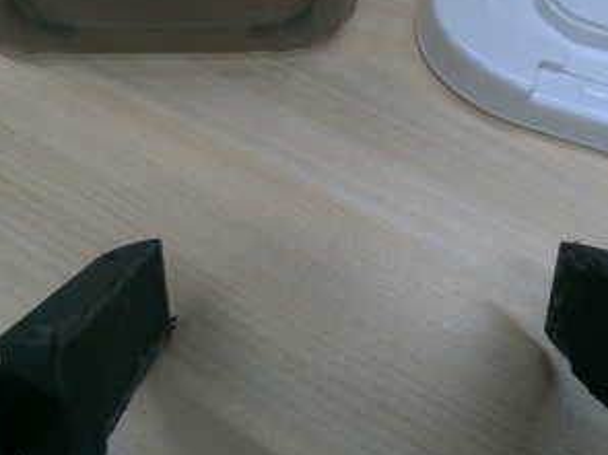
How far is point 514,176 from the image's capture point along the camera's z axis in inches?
4.87

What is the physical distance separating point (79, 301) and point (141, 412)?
0.040 m

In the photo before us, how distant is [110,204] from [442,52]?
0.354 ft

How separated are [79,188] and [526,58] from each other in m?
0.133

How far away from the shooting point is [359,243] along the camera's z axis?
11.3cm

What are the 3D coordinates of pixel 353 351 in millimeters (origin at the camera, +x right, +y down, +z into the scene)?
(11, 28, 99)

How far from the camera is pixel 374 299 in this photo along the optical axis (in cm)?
10.5

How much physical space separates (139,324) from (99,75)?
99 millimetres

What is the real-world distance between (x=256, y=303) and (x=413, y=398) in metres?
0.040

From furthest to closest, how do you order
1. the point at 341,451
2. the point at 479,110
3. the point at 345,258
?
the point at 479,110
the point at 345,258
the point at 341,451

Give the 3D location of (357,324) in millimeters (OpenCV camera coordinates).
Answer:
(12, 22, 102)

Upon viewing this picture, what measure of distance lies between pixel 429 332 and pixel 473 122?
0.224ft

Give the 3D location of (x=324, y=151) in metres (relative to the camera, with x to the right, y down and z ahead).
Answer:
(0.006, -0.022, 0.127)

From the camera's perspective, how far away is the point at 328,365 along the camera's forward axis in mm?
98

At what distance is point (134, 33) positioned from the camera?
5.65 inches

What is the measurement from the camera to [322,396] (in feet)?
0.310

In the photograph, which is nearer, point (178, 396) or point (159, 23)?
point (178, 396)

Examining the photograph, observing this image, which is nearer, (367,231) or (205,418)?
(205,418)

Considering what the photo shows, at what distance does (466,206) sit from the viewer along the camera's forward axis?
11.9 centimetres

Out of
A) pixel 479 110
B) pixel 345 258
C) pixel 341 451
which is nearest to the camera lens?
pixel 341 451

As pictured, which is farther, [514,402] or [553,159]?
[553,159]

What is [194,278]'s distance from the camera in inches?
4.25

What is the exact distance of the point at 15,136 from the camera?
129 millimetres
